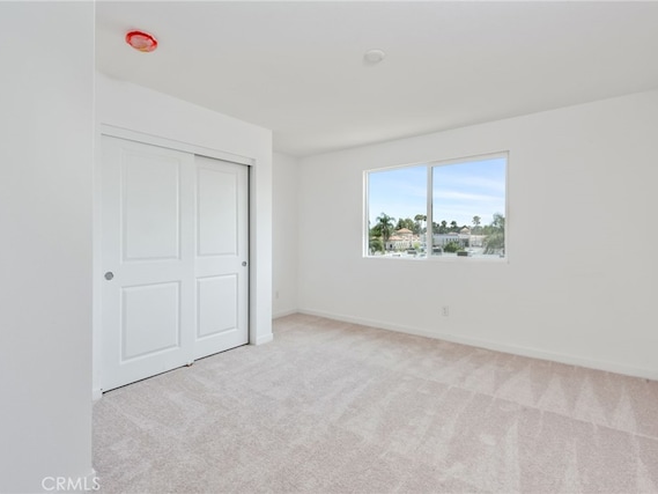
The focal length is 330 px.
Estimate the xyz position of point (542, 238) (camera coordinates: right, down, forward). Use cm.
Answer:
(212, -8, 327)

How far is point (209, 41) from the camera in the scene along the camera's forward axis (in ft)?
6.89

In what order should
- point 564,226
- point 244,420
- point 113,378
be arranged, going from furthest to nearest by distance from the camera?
point 564,226 > point 113,378 > point 244,420

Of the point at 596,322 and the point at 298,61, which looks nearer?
the point at 298,61

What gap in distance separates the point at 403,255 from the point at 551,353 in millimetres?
1915

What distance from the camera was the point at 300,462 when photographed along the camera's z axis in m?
1.78

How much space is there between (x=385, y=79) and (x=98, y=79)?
7.02 ft

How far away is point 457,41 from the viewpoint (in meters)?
2.06

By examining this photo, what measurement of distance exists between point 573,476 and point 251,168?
3.58 m

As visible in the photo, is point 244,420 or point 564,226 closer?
point 244,420

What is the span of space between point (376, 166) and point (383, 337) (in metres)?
2.22

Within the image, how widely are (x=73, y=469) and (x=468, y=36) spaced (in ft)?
9.98

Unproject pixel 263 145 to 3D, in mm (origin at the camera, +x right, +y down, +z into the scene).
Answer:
(-744, -1150, 3774)

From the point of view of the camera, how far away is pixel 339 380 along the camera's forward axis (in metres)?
2.80

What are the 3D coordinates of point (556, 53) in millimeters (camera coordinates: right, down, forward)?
(1521, -1289, 2199)

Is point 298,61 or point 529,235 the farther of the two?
point 529,235

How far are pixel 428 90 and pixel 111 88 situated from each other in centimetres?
250

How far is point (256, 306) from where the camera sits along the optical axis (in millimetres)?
3722

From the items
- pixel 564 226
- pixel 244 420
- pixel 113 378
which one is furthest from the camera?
pixel 564 226

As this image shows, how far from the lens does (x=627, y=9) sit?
177 centimetres

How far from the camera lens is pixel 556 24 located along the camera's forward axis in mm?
1901

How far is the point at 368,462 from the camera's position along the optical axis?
1772 mm

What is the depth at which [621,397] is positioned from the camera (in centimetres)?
246
